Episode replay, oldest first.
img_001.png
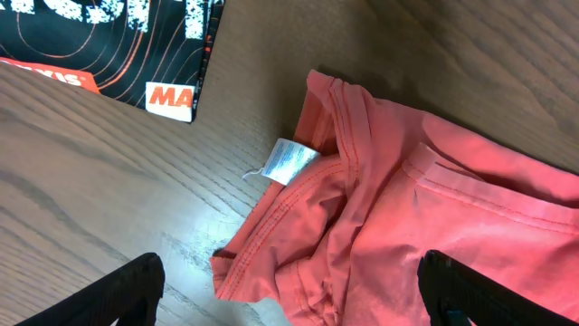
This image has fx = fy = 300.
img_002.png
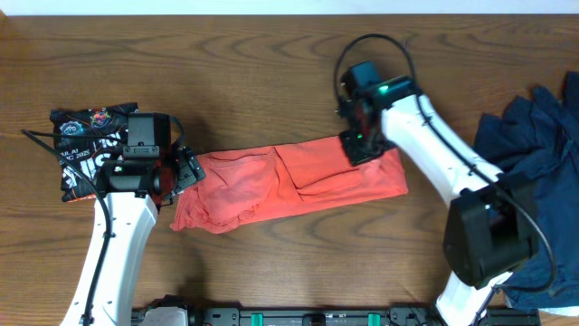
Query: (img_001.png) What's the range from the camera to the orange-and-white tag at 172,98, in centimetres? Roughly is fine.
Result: 20
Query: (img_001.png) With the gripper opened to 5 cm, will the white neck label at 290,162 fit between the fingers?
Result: Yep.
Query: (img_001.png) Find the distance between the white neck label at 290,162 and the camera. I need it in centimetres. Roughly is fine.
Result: 21
